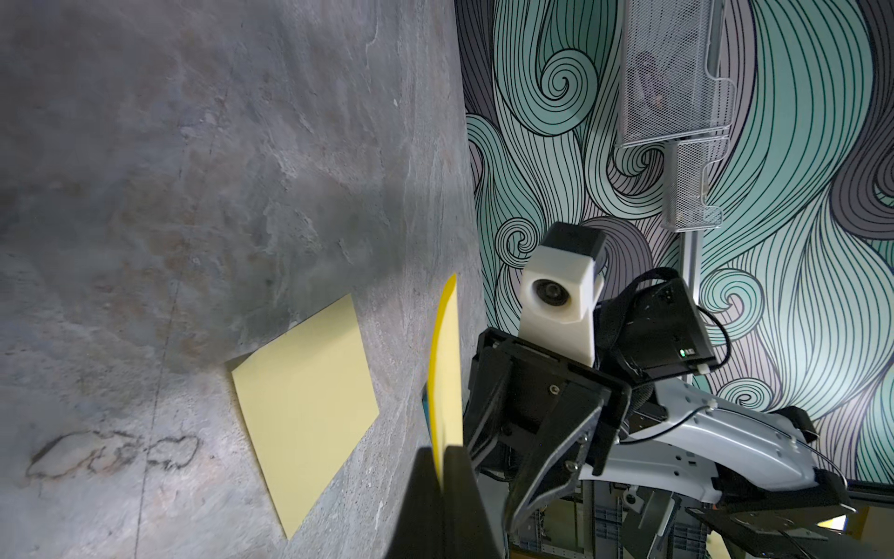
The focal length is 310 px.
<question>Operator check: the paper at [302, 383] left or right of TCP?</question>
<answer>Left</answer>
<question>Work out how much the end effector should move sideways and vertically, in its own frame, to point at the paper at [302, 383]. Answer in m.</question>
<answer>Left: 0.099 m / down: 0.071 m</answer>
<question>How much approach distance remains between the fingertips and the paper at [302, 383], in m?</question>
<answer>0.107 m</answer>
